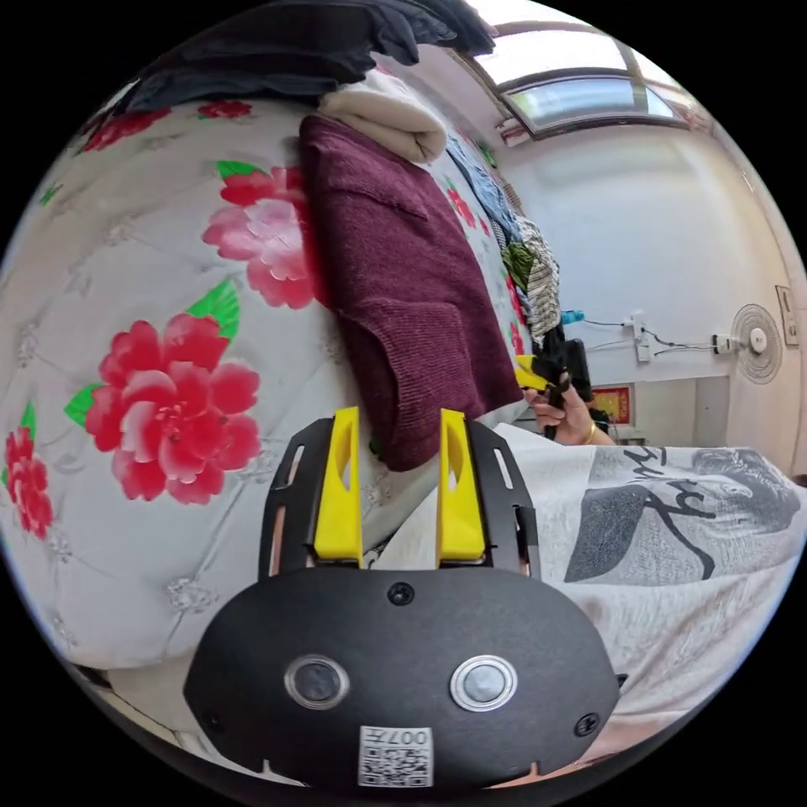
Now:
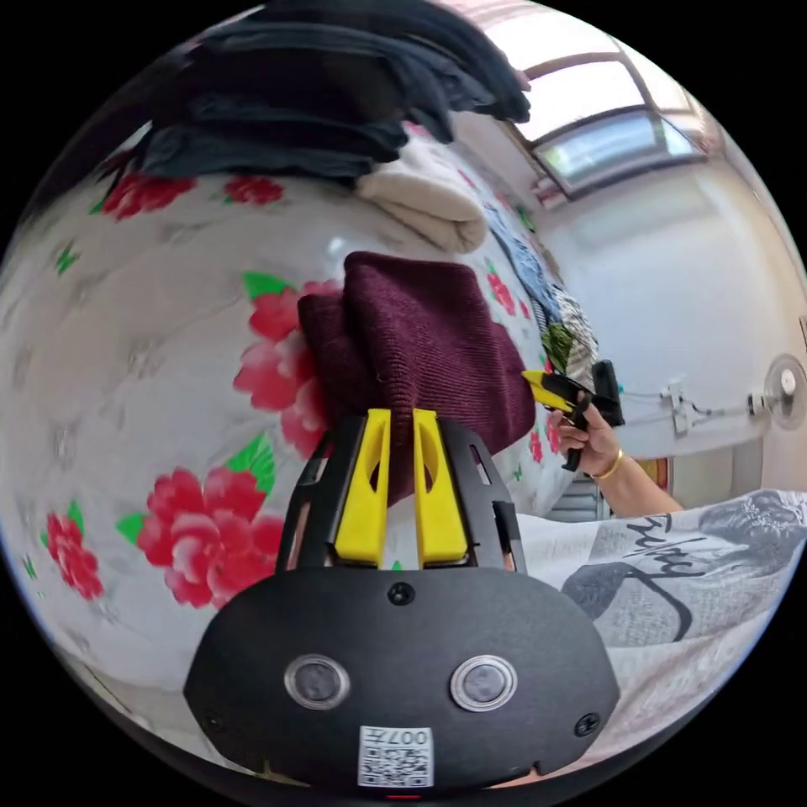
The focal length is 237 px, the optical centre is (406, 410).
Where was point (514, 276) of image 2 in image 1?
[473, 196]
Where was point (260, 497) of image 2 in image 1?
[222, 343]
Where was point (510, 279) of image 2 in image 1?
[469, 198]
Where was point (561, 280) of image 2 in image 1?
[522, 212]
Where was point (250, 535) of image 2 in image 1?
[209, 390]
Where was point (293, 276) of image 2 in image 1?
[262, 162]
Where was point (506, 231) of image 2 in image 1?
[466, 159]
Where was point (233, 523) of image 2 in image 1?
[191, 376]
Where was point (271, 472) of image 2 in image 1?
[234, 316]
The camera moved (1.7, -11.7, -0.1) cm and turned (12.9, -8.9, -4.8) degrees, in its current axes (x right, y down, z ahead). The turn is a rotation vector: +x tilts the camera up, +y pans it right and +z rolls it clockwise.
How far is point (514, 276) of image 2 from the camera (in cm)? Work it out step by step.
Match in image 1: (473, 196)
Lens distortion: too large to triangulate
Depth by eye ≈ 87.0 cm
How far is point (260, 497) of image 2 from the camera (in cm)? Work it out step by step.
Match in image 1: (222, 343)
Lens distortion: too large to triangulate
Depth by eye ≈ 20.3 cm
